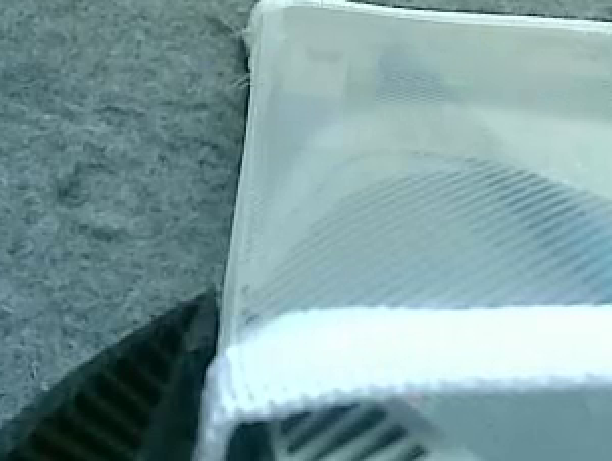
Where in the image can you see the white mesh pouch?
(507,227)

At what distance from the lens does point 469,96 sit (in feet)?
0.932

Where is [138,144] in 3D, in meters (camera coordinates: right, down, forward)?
(-0.053, -0.027, 0.284)

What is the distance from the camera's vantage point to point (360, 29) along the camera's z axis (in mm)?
291

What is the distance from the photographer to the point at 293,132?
27.9 centimetres

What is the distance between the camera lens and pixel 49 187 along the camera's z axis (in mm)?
281

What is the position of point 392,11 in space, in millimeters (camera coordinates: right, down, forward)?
(28, -71, 294)

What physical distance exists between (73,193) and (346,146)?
0.086 m

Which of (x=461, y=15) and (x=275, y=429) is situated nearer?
(x=275, y=429)

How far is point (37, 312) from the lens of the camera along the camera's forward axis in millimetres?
276

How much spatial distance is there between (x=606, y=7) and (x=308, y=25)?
0.097m

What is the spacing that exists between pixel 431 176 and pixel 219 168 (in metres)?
0.065

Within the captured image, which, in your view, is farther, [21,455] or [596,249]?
[596,249]

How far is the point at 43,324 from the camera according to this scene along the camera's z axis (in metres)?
0.276

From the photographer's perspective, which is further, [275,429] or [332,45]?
[332,45]

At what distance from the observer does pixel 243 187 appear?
0.282m

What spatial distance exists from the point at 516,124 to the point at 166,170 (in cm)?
10.9

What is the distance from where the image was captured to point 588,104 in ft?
0.939
